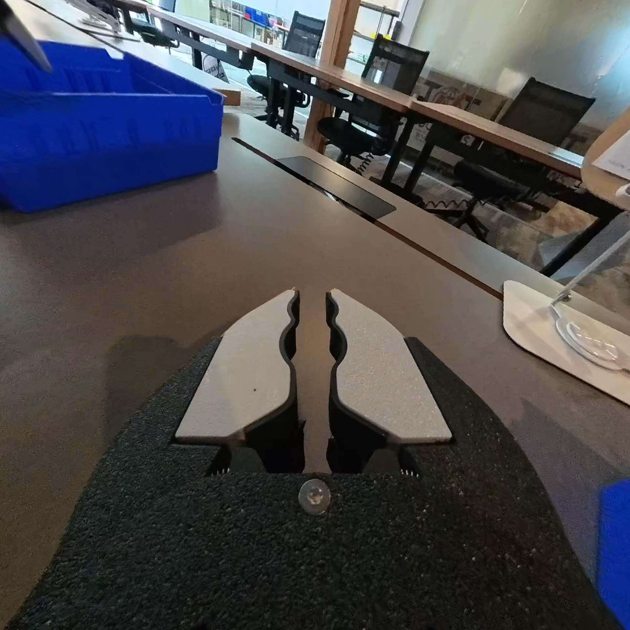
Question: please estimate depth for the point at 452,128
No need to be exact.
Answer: Depth: 54 inches.

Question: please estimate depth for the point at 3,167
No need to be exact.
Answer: Depth: 9 inches.

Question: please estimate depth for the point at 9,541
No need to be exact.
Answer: Depth: 5 inches.

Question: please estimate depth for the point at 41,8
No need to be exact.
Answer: Depth: 31 inches.

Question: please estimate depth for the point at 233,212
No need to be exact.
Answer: Depth: 15 inches.

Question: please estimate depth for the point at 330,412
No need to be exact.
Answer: Depth: 3 inches.

